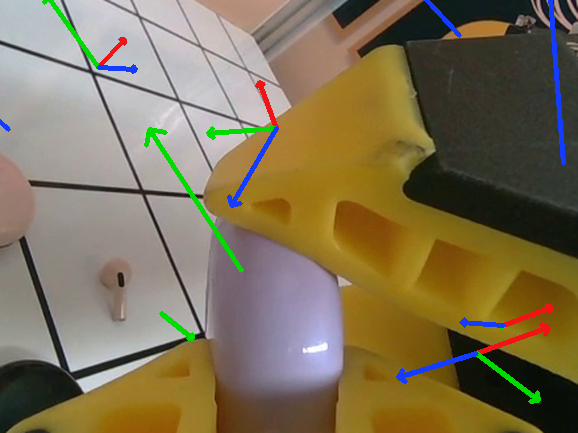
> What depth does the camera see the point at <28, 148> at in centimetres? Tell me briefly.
About 27.2 cm from the camera.
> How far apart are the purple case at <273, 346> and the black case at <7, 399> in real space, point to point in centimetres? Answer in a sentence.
My estimate is 14.9 cm.
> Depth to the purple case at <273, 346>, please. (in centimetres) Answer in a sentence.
It's roughly 7.3 cm from the lens.
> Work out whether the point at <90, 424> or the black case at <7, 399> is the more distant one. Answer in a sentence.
The black case at <7, 399> is farther.
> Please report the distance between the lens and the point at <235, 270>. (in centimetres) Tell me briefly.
8.0 cm from the camera.
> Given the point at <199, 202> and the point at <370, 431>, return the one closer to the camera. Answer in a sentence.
The point at <370, 431> is nearer.
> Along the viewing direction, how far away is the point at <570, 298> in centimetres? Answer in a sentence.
The point at <570, 298> sits about 6.9 cm away.
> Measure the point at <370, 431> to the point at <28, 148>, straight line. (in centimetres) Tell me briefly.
Around 26.3 cm.
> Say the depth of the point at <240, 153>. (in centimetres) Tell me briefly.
Somewhere near 8.6 cm.
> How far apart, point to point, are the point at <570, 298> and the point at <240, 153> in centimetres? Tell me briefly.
About 5.2 cm apart.
